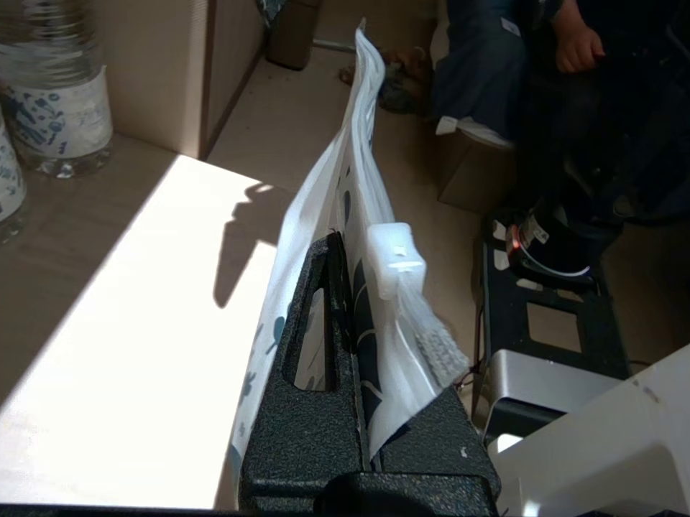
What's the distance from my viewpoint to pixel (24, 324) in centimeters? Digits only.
26.3
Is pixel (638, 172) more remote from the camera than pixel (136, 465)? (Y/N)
Y.
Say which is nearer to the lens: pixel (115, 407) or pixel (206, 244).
pixel (115, 407)
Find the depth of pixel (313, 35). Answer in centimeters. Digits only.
200.3
